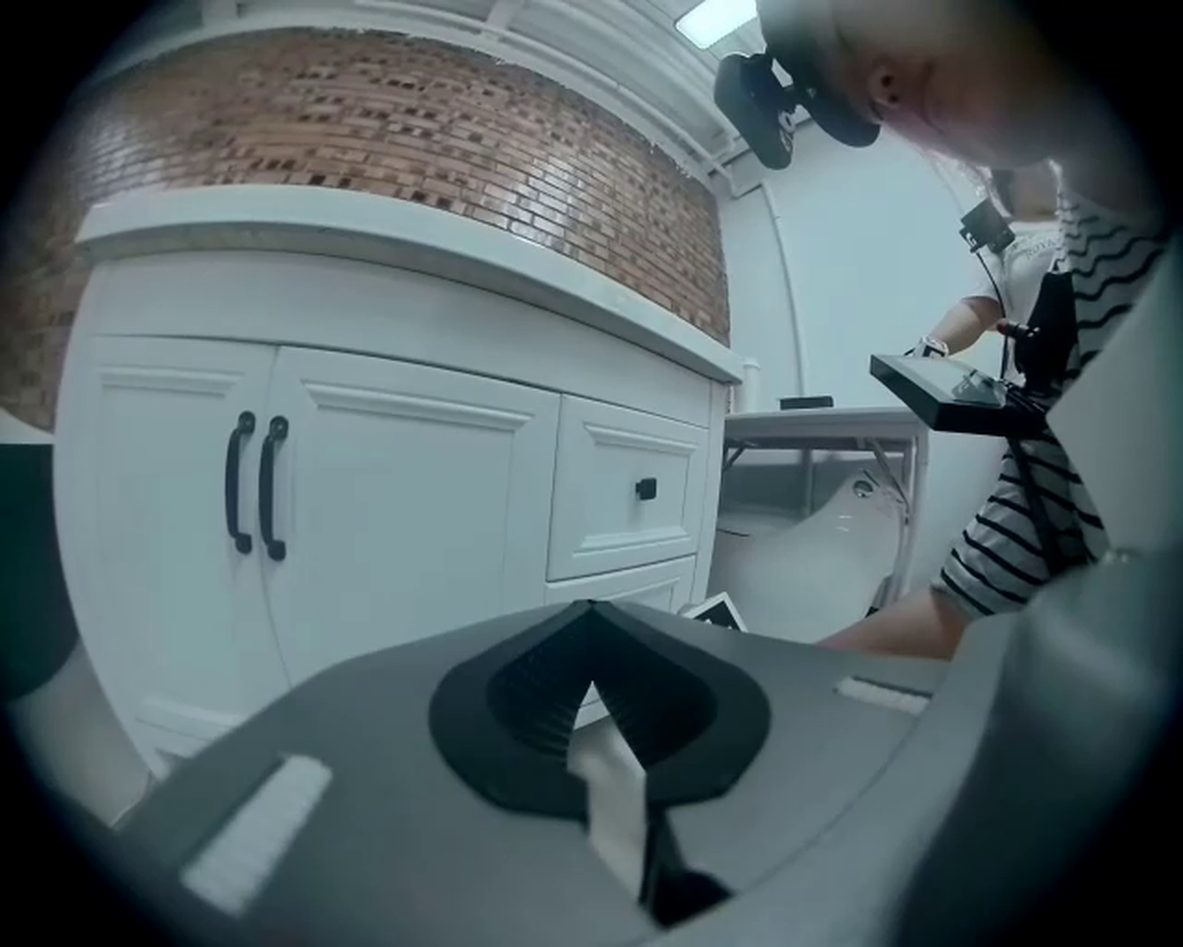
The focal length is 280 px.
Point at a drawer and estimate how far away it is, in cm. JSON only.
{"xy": [610, 524], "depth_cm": 36.4}
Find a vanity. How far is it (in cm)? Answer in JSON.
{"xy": [346, 426], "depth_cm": 19.9}
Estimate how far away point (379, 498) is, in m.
0.218
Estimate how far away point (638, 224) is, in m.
0.989
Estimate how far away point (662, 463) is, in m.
0.410
